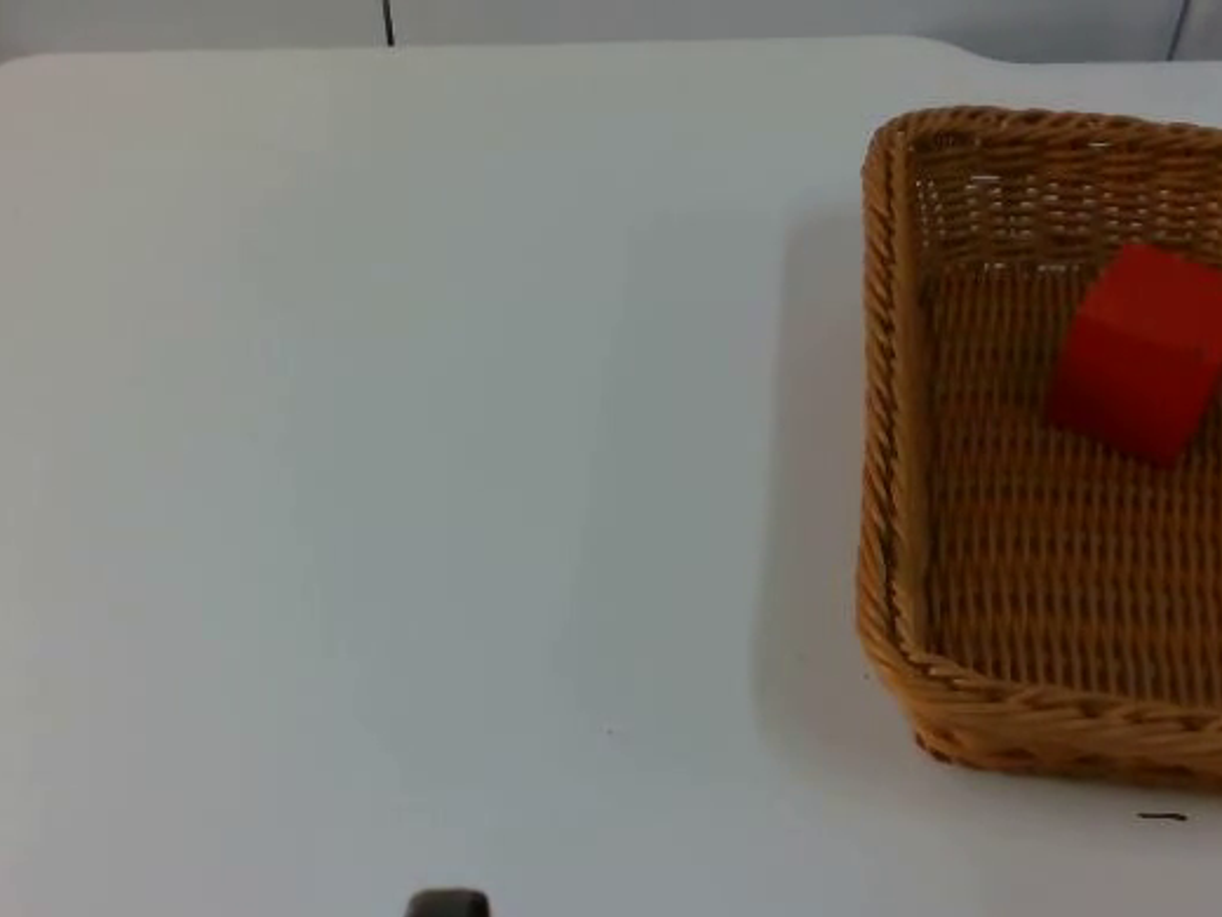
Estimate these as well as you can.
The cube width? 5.0 centimeters
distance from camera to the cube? 47.4 centimeters
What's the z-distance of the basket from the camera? 42.5 centimeters
